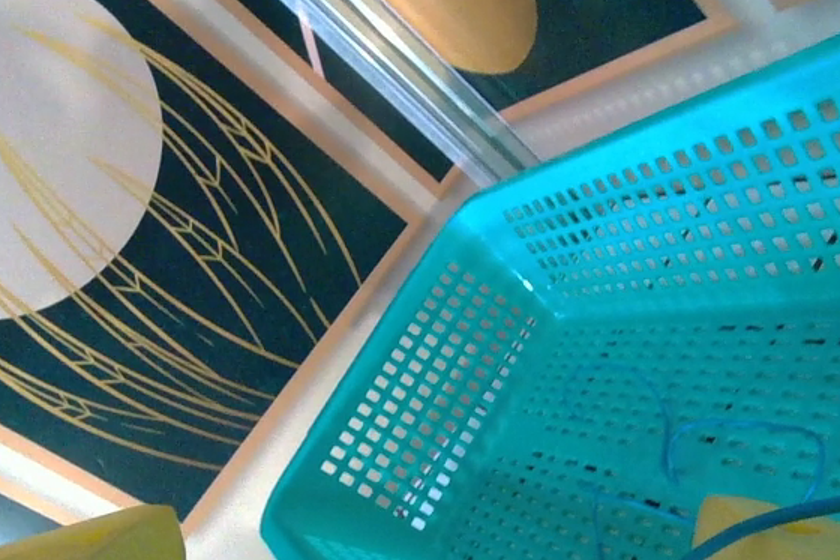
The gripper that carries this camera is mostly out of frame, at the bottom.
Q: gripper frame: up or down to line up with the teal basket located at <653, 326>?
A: Go down.
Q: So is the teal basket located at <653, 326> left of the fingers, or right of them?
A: My answer: right.
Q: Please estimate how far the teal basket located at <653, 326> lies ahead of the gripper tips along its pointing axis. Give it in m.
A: I'd say 0.239m.
